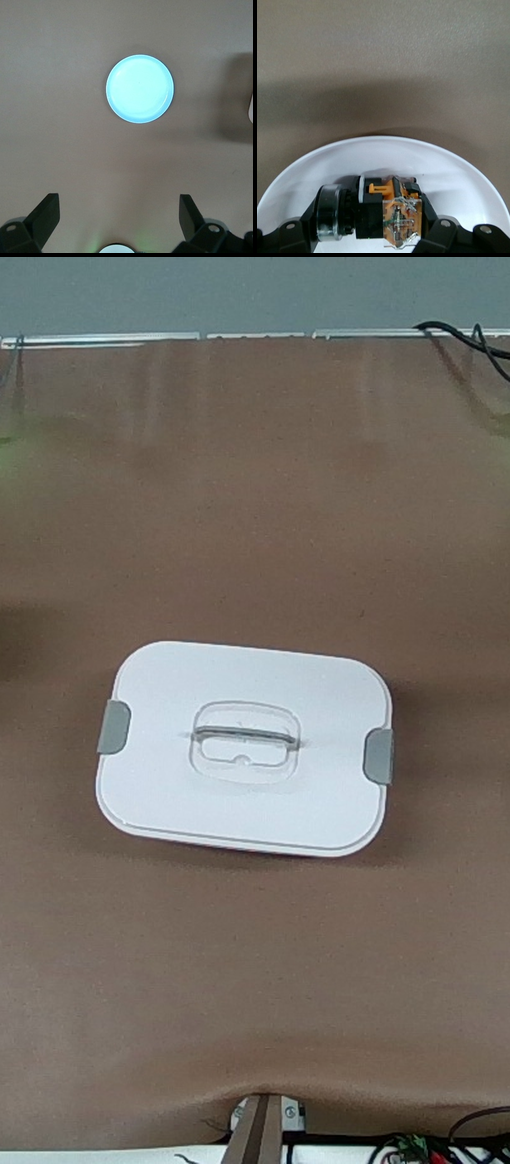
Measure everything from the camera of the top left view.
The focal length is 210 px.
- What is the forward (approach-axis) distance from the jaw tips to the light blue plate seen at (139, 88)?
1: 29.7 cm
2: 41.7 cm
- 2: 41.7 cm
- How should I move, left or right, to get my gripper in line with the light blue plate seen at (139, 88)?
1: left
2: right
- 2: right
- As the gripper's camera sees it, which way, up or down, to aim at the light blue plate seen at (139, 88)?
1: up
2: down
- 1: up
